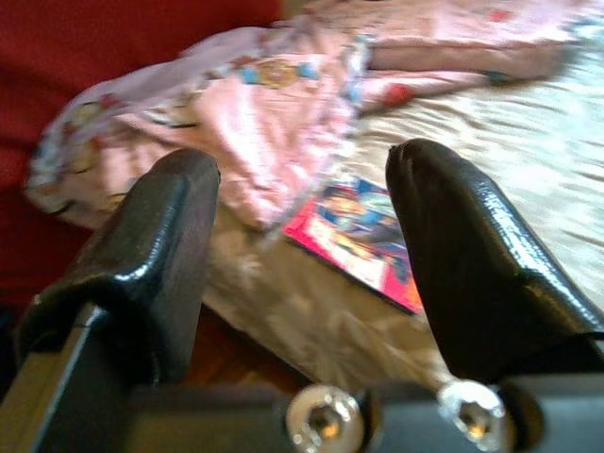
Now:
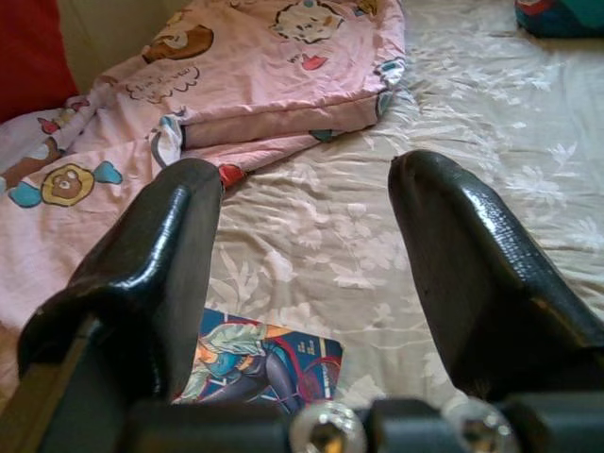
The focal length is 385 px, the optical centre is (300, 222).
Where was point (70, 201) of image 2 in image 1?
[277, 85]
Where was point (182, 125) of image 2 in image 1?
[372, 46]
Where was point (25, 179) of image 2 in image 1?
[247, 65]
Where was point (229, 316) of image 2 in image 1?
[381, 188]
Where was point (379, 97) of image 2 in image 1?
[564, 49]
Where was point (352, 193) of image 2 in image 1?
[510, 129]
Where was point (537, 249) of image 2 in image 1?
on the gripper
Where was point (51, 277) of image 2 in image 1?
[256, 132]
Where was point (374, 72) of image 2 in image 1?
[565, 27]
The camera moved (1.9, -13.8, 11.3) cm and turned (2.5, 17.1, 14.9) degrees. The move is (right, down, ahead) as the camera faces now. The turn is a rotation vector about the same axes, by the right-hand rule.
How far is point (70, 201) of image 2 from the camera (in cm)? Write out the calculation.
Same point in image 1: (277, 85)
Lens distortion: small
Corrected for the turn = (277, 85) rotated by (-2.5, -17.1, -14.9) degrees = (123, 120)
Disparity in y = 120 − 201 = -81 px
Pixels from centre = 120 − 222 = -102 px
Depth = (focal length × move down − pixels from centre × move ahead) / disparity = (385 × (-13.8) − (-102) × 11.3) / (-81) = (-5313 − (-1152.6)) / (-81) = -4160.4 / (-81) = 51.4 cm
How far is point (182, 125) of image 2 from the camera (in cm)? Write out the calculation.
Same point in image 1: (372, 46)
Lens distortion: small
Corrected for the turn = (372, 46) rotated by (-2.5, -17.1, -14.9) degrees = (212, 67)
Disparity in y = 67 − 125 = -58 px
Pixels from centre = 67 − 222 = -155 px
Depth = (focal length × move down − pixels from centre × move ahead) / disparity = (385 × (-13.8) − (-155) × 11.3) / (-58) = (-5313 − (-1751.5)) / (-58) = -3561.5 / (-58) = 61.4 cm
